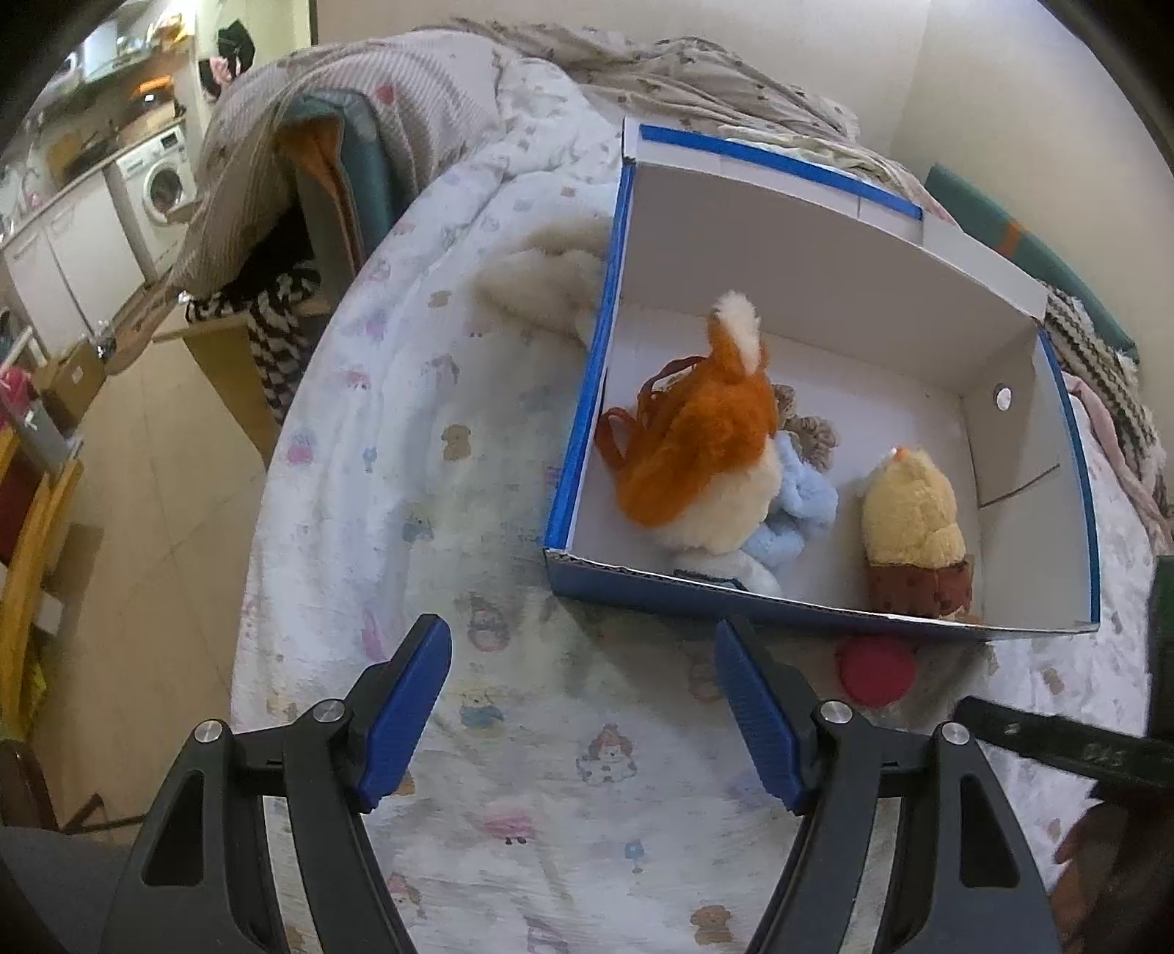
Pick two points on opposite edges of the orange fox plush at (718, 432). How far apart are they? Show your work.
Actual size ≈ 9.2 cm
Edges: (631, 519), (770, 382)
Apparent size = √((770 - 631)² + (519 - 382)²) = 195 px
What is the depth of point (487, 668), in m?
0.21
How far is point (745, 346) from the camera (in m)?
0.19
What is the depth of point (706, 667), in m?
0.22
